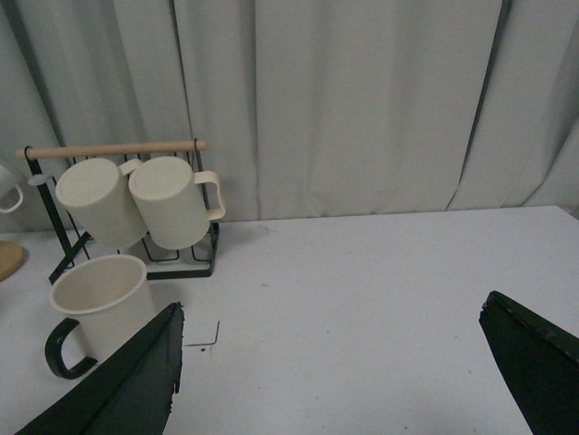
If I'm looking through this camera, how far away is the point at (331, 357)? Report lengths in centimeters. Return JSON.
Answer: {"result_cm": 39.9}
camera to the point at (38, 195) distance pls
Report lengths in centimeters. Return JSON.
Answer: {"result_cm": 58.7}
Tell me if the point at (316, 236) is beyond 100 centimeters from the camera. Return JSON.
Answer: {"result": false}
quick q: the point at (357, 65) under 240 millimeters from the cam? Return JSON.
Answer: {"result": false}
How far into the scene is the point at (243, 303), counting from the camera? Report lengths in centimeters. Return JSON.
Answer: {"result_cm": 47.6}
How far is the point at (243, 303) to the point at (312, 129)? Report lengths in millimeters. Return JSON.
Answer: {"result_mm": 272}
